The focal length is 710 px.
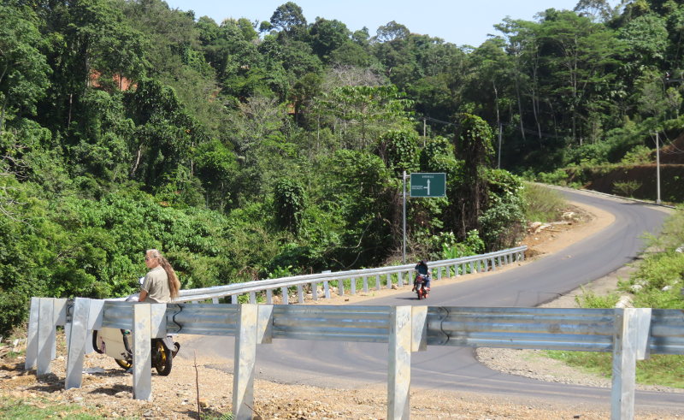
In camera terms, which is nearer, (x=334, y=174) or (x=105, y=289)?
(x=105, y=289)

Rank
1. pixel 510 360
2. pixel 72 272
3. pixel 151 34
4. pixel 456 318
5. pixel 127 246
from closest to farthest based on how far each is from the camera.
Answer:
pixel 456 318, pixel 510 360, pixel 72 272, pixel 127 246, pixel 151 34

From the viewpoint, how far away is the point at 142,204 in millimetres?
35281

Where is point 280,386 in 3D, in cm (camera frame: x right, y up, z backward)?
(-82, -233, -936)

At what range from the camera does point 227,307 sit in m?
6.96

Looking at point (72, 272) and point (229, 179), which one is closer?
point (72, 272)

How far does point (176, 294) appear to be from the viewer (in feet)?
29.1

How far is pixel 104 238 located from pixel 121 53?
2989cm

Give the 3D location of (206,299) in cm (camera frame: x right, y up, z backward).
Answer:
(-357, -236, -1864)

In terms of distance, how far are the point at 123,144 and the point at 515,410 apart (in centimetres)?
4531

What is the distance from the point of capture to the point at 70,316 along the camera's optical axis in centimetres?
866

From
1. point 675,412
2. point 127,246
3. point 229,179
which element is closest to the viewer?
point 675,412

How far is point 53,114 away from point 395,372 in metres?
50.6

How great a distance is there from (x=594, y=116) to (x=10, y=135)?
63967 millimetres

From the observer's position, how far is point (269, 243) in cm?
3431

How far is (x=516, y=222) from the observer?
119 ft

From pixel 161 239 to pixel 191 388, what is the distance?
26412 millimetres

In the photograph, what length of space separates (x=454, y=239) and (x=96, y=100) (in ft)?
94.8

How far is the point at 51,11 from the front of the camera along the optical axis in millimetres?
56281

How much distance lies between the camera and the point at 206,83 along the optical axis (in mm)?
74438

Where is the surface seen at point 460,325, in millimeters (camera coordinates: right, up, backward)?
(958, -934, -5727)

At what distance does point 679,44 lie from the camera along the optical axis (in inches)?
3091

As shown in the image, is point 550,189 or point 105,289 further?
point 550,189
